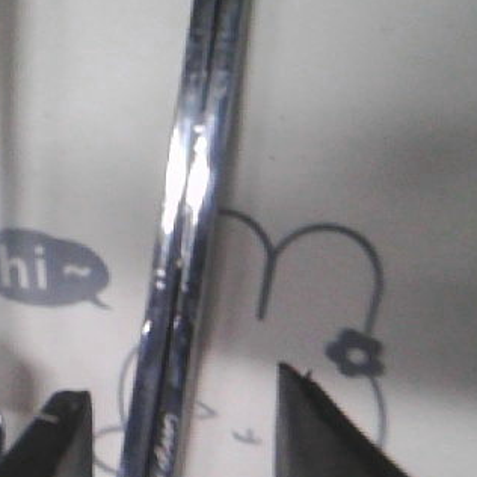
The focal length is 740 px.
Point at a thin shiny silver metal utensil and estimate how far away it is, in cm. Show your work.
Pixel: (219, 5)
Endpoints: (162, 207), (214, 216)
Span in the image = sqrt((214 - 162)^2 + (216 - 207)^2) = 53 px
Real span: about 1.1 cm
Depth = focal length * real span / span in the image = 740 * 1.1 / 53 = 15.4 cm
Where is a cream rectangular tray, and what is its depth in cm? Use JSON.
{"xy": [452, 115], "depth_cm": 14.1}
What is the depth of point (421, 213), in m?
0.15
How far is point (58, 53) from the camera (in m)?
0.15
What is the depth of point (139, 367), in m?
0.17
